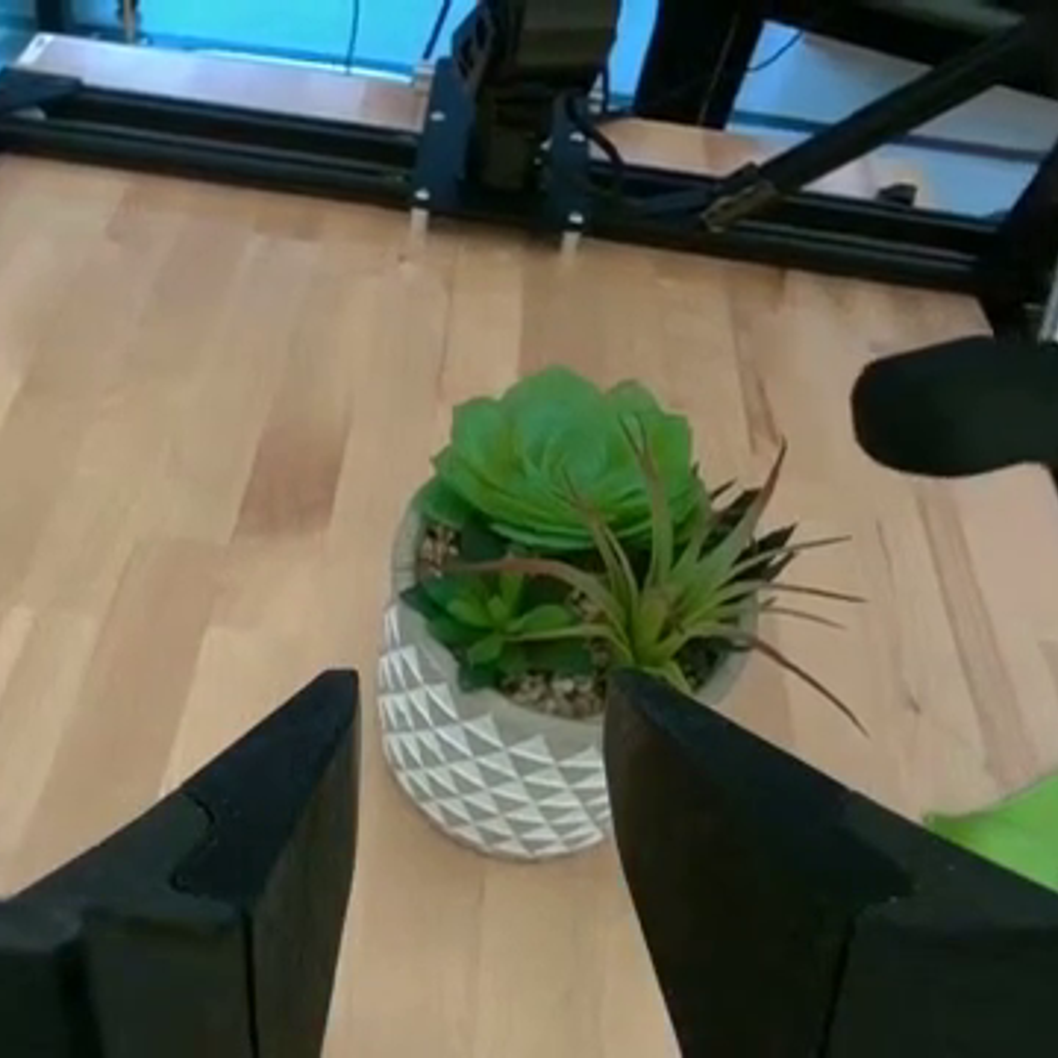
(1) Please work out how wide the green plant @ x=536, y=459 is. Reply in plain English.
Solution: 8.7 cm wide.
